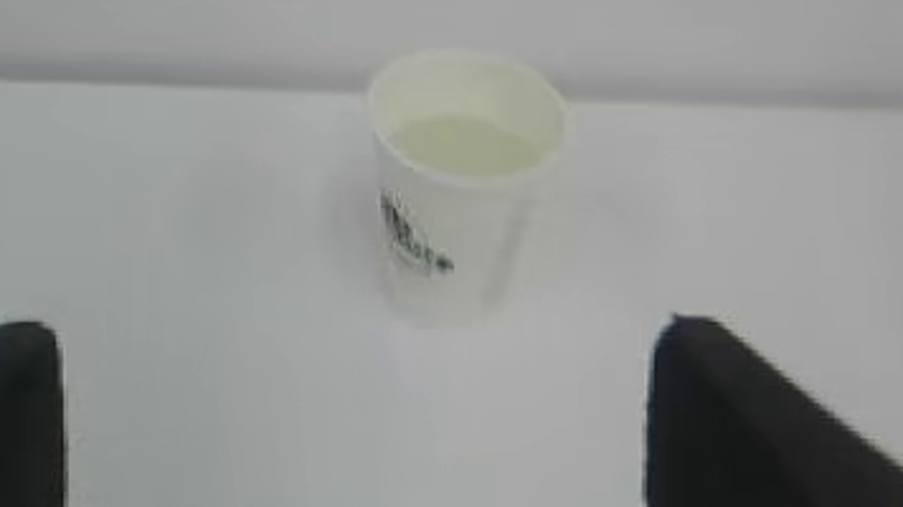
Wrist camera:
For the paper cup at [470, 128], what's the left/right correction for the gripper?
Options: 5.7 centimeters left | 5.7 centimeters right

5.7 centimeters right

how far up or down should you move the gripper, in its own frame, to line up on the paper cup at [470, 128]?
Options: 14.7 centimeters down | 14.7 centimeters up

14.7 centimeters down

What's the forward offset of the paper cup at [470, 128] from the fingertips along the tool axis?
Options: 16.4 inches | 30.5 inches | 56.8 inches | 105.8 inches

16.4 inches

